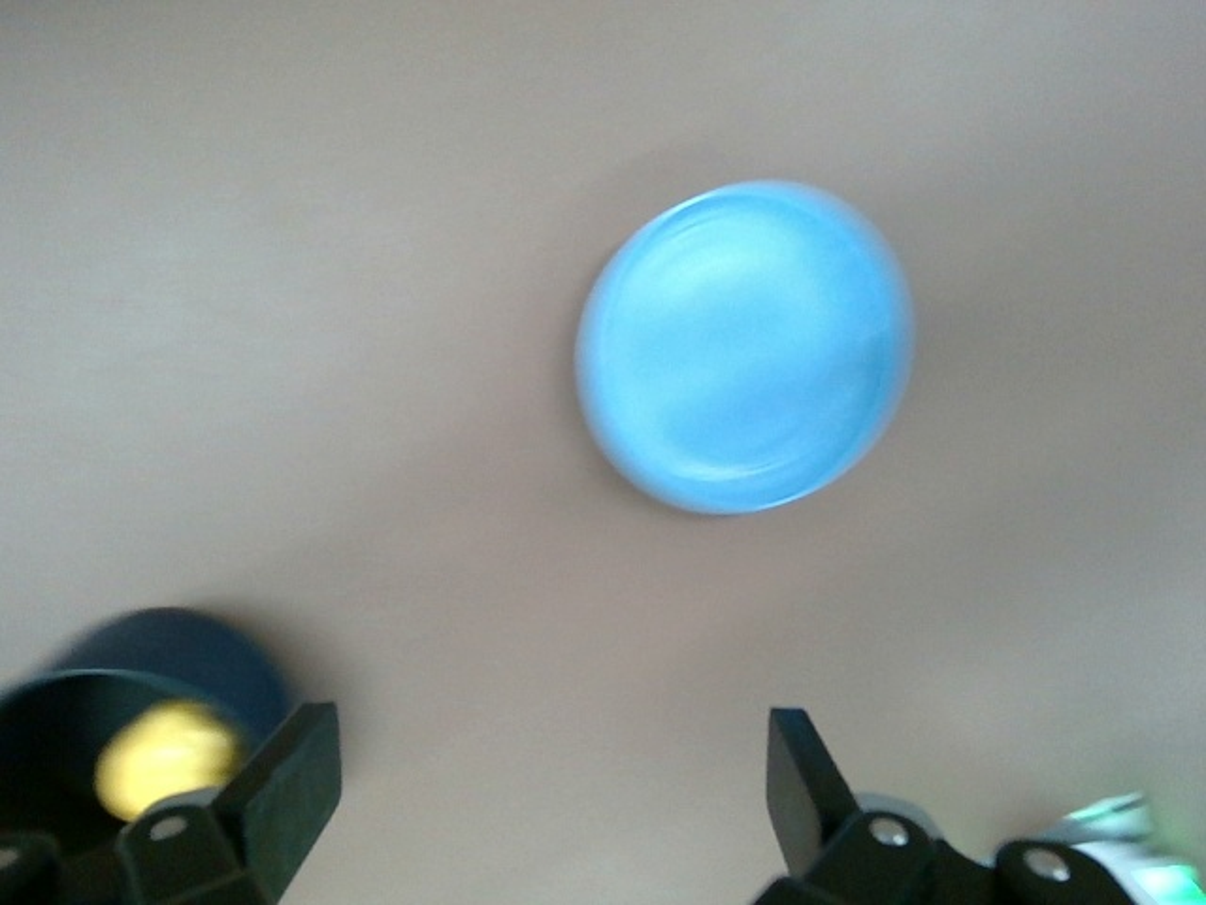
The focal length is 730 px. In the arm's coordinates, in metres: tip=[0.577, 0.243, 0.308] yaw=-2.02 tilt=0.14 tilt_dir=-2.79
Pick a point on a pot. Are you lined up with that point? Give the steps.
Pot: at (210, 651)
Going straight down, the gripper lands at: (536, 445)
Gap right in the picture ≈ -0.204 m
Gap up in the picture ≈ -0.116 m
Picture right, in the arm's axes = (cos(yaw), sin(yaw)) = (cos(-2.02), sin(-2.02)) = (-0.434, -0.901)
Picture up, in the arm's axes = (-sin(yaw), cos(yaw)) = (0.901, -0.434)
Move = gap right · picture right + gap up · picture up = -0.204 · (-0.434, -0.901) + (-0.116) · (0.901, -0.434) = (-0.016, 0.234) m
Goal = tip + move = (0.577, 0.243) + (-0.016, 0.234) = (0.561, 0.477) m
Distance to move = √((-0.016)² + 0.234²) = 0.235 m
Lined up (within 0.02 m)? 0.235 ≥ 0.02, so no
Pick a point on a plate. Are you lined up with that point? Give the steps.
Plate: at (745, 344)
Going straight down, the gripper lands at: (536, 445)
Gap right in the picture ≈ 0.133 m
Gap up in the picture ≈ 0.063 m
Picture right, in the arm's axes = (cos(yaw), sin(yaw)) = (cos(-2.02), sin(-2.02)) = (-0.434, -0.901)
Picture up, in the arm's axes = (-sin(yaw), cos(yaw)) = (0.901, -0.434)
Move = gap right · picture right + gap up · picture up = 0.133 · (-0.434, -0.901) + 0.063 · (0.901, -0.434) = (-0.001, -0.147) m
Goal = tip + move = (0.577, 0.243) + (-0.001, -0.147) = (0.576, 0.096) m
Distance to move = √((-0.001)² + (-0.147)²) = 0.147 m
Lined up (within 0.02 m)? 0.147 ≥ 0.02, so no
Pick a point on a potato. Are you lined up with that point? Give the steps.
Potato: at (166, 756)
Going straight down, the gripper lands at: (536, 445)
Gap right in the picture ≈ -0.224 m
Gap up in the picture ≈ -0.169 m
Picture right, in the arm's axes = (cos(yaw), sin(yaw)) = (cos(-2.02), sin(-2.02)) = (-0.434, -0.901)
Picture up, in the arm's axes = (-sin(yaw), cos(yaw)) = (0.901, -0.434)
Move = gap right · picture right + gap up · picture up = -0.224 · (-0.434, -0.901) + (-0.169) · (0.901, -0.434) = (-0.055, 0.275) m
Goal = tip + move = (0.577, 0.243) + (-0.055, 0.275) = (0.522, 0.518) m
Distance to move = √((-0.055)² + 0.275²) = 0.280 m
Lined up (within 0.02 m)? 0.280 ≥ 0.02, so no
